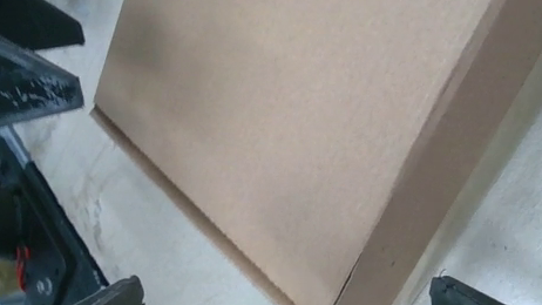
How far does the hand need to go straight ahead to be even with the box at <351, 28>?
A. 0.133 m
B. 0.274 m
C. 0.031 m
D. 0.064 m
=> D
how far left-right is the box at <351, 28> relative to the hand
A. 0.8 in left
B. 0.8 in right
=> B
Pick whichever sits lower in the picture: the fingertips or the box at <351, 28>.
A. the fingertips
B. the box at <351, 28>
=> A
